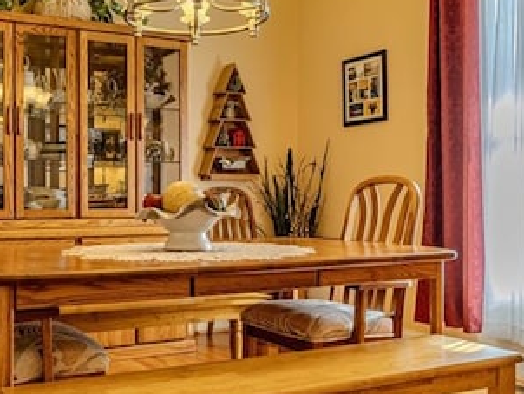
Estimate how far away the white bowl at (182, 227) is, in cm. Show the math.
Edge pixels: (147, 221), (234, 205)
Actual size ≈ 29.0 cm
Apparent size = sqrt((234 - 147)^2 + (221 - 205)^2) = 88 px
Focal length ≈ 660 px
Distance = focal length * actual size / apparent size = 660 * 29.0 / 88 = 217.5 cm
